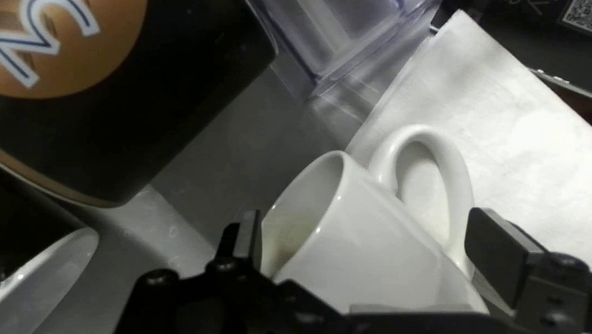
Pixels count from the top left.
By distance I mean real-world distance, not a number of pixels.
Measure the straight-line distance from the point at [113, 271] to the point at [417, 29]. 8.1 inches
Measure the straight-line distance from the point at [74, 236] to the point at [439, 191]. 6.4 inches
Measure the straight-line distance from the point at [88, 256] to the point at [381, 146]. 6.2 inches
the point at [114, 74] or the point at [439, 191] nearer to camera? the point at [114, 74]
